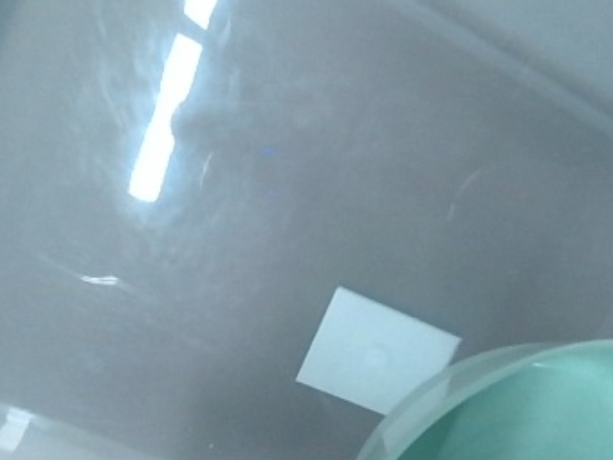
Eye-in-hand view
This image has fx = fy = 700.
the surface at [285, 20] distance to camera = 0.210 m
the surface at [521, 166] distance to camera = 0.217 m
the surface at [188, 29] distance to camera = 0.210 m
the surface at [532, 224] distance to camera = 0.219 m
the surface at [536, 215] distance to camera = 0.219 m
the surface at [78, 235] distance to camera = 0.218 m
